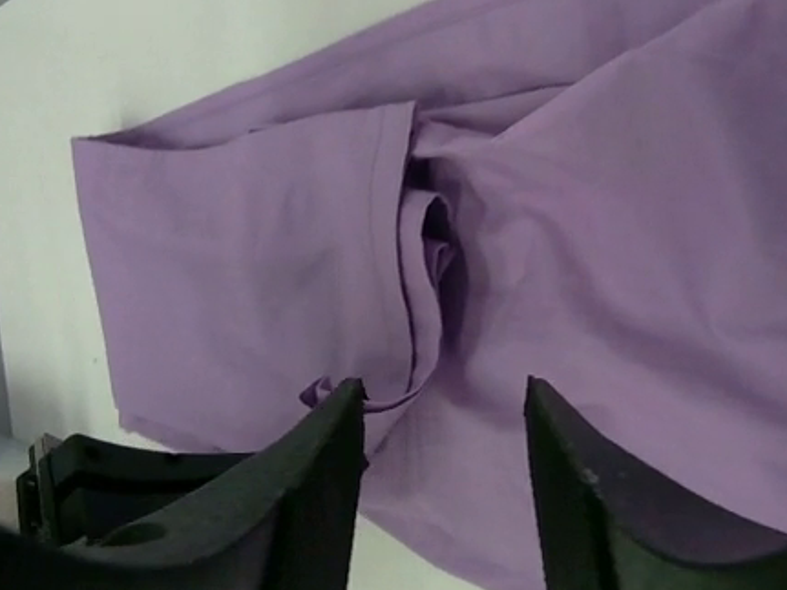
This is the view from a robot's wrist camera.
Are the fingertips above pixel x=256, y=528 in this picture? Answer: yes
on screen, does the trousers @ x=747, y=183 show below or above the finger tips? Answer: above
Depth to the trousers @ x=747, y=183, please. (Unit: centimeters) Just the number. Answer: 24.1
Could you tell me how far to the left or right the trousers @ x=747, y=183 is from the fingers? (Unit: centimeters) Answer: 10.3 to the right
